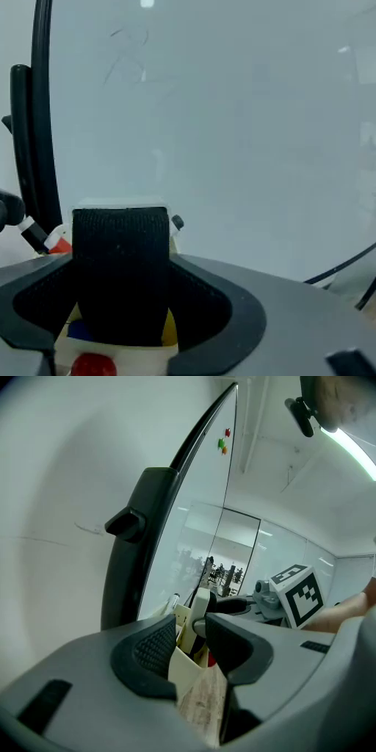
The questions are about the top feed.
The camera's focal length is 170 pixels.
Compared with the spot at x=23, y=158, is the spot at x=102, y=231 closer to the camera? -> Yes
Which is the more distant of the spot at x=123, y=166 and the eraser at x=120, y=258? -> The spot at x=123, y=166 is further away.
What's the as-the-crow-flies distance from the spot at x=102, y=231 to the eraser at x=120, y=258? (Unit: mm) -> My estimate is 18 mm.
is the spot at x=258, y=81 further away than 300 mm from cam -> No
